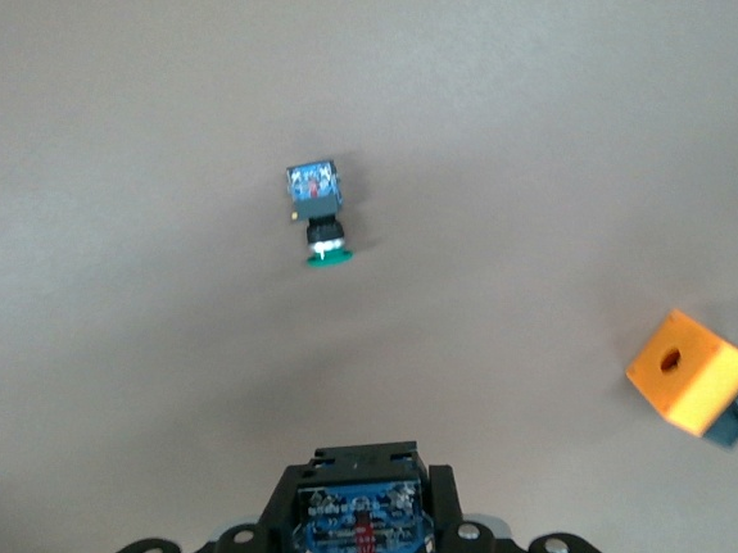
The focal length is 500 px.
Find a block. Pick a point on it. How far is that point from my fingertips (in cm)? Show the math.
Where the fingertips would meet: pixel (368, 490), depth ≈ 16.4 cm
Block: pixel (703, 384), depth ≈ 36.7 cm
Ahead = object depth − fingertip depth = 36.7 − 16.4 = 20.3 cm
Right of the fingertips ≈ 23.6 cm
Down from the fingertips ≈ -0.4 cm
Total distance = √(ahead² + right² + down²) = √(20.3² + 23.6² + (-0.4)²) = 31.1 cm
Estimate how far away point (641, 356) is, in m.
0.439
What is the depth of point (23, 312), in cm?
43.4
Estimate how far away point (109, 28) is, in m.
0.357
